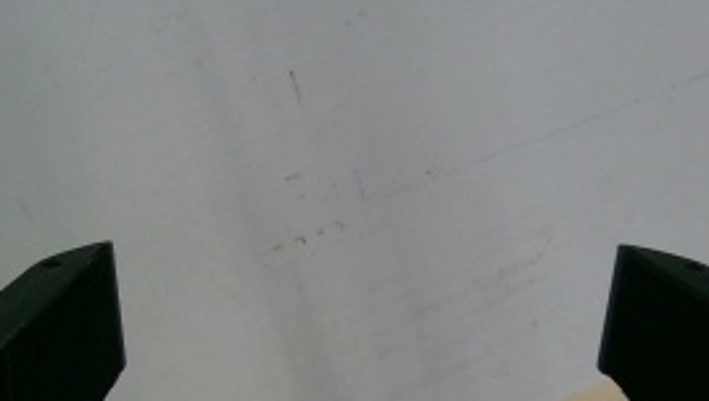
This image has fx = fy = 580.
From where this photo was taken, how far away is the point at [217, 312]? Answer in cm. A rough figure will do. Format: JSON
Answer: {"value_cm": 24}
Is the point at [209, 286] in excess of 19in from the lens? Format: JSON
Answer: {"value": false}
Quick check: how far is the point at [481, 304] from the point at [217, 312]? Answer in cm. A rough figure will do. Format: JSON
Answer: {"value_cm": 12}
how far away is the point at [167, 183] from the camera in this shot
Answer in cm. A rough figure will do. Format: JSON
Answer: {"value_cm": 24}
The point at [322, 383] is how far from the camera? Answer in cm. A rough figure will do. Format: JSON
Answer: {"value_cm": 25}
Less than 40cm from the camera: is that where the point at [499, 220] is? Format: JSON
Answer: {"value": true}
